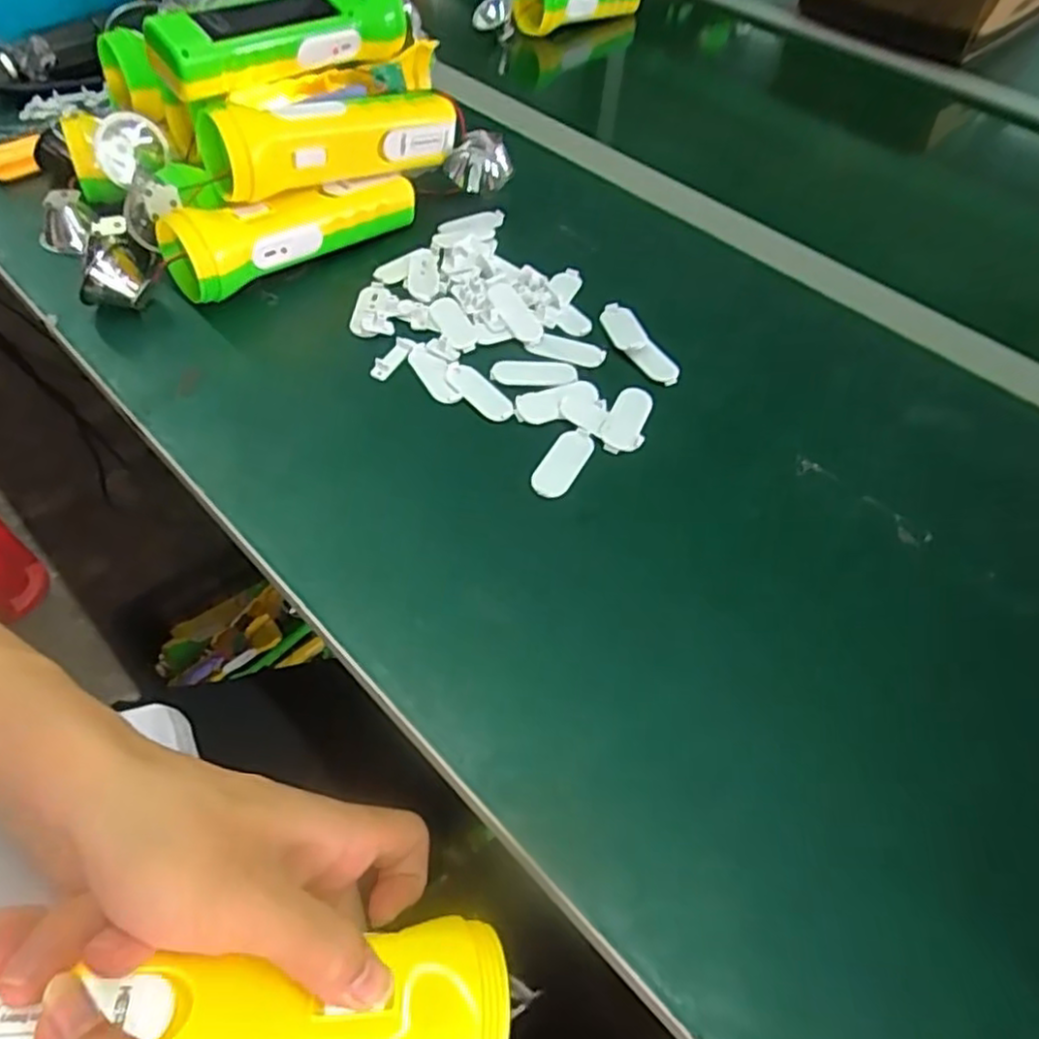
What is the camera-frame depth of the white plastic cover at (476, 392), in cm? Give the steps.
Edges: (449, 365), (509, 418)
True size across the line of sight ≈ 4.6 cm
Apparent size = √((509 - 449)² + (418 - 365)²) = 80 px
Focal length ≈ 690 px
Depth = focal length × true size / apparent size = 690 × 4.6 / 80 = 39.7 cm
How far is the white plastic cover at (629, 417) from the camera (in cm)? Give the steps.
Edges: (634, 387), (617, 453)
True size across the line of sight ≈ 3.8 cm
Apparent size = √((634 - 617)² + (453 - 387)²) = 68 px
Depth = focal length × true size / apparent size = 690 × 3.8 / 68 = 38.6 cm
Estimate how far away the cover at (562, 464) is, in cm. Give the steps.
Edges: (585, 431), (539, 496)
True size across the line of sight ≈ 4.2 cm
Apparent size = √((585 - 539)² + (496 - 431)²) = 80 px
Depth = focal length × true size / apparent size = 690 × 4.2 / 80 = 36.2 cm
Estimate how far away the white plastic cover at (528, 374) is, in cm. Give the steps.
Edges: (490, 373), (578, 373)
True size across the line of sight ≈ 5.1 cm
Apparent size = 578 - 490 = 88 px
Depth = focal length × true size / apparent size = 690 × 5.1 / 88 = 40.0 cm
